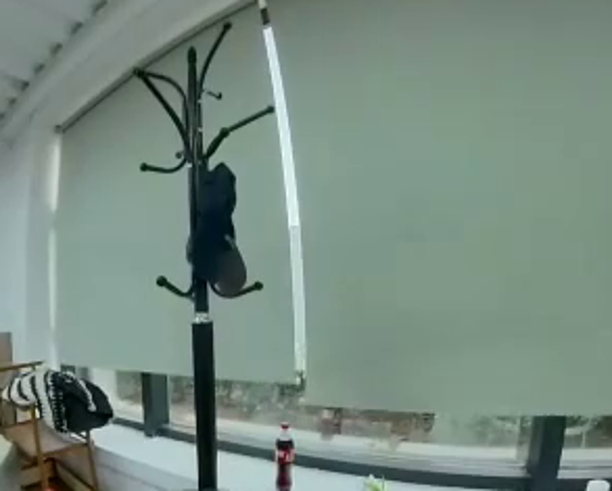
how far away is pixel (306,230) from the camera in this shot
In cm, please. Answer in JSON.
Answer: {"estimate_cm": 117.1}
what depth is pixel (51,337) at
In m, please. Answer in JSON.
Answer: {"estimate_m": 1.565}
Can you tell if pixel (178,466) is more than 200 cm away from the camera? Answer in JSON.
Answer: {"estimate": false}
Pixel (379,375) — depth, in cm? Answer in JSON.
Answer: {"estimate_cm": 98.3}
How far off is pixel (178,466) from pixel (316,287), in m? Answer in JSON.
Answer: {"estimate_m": 0.884}
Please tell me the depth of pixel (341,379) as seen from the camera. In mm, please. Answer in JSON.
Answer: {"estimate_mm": 1013}
